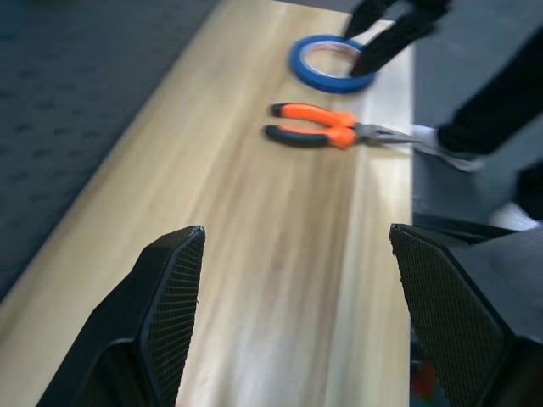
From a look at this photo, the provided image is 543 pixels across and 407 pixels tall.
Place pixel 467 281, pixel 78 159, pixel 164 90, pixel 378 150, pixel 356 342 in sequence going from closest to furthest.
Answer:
pixel 467 281 → pixel 356 342 → pixel 78 159 → pixel 378 150 → pixel 164 90

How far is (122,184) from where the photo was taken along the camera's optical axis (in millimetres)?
292

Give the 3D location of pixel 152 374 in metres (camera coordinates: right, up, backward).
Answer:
(-0.022, -0.031, -0.061)

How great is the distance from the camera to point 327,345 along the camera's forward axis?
22.6 centimetres

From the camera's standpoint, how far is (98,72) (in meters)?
0.277

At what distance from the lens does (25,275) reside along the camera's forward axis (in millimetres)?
239

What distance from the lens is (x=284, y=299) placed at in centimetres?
24.3

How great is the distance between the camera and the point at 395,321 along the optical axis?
0.239 meters

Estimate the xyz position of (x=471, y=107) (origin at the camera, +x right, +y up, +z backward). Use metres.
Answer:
(0.644, 0.316, -1.069)

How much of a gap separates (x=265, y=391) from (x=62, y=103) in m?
0.247

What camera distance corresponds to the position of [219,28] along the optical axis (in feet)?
1.510

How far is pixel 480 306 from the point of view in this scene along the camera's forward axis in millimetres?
62

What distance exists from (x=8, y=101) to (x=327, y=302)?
24.6 centimetres

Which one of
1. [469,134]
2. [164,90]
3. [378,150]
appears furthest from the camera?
[469,134]

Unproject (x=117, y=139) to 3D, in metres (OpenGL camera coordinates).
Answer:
(-0.148, 0.063, -0.321)

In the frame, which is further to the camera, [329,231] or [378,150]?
[378,150]

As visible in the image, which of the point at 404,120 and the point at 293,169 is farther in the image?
the point at 404,120

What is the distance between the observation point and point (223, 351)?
221 millimetres

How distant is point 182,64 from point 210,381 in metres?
0.351

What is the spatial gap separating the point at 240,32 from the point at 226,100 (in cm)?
15.0

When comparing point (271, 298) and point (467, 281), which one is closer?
point (467, 281)

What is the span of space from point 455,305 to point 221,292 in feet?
0.635

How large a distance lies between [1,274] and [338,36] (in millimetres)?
446
